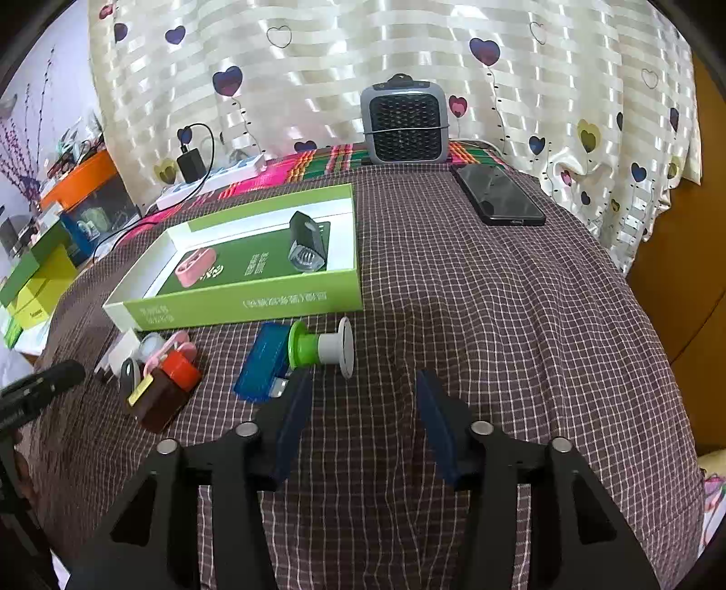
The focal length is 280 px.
| the blue case near column 265, row 361 distance from lens | 15.6 cm |
| 3D dist the blue case near column 265, row 361 to pixel column 281, row 220 | 18.3 cm |
| measured depth of pixel column 562, row 184 | 48.1 cm |
| pixel column 415, row 343 camera depth | 16.4 cm |
| pixel column 133, row 306 depth estimate | 17.4 cm |
| pixel column 270, row 505 distance from lens | 10.7 cm |
| extra camera distance pixel column 222, row 98 compared to pixel column 526, row 204 | 13.6 cm |
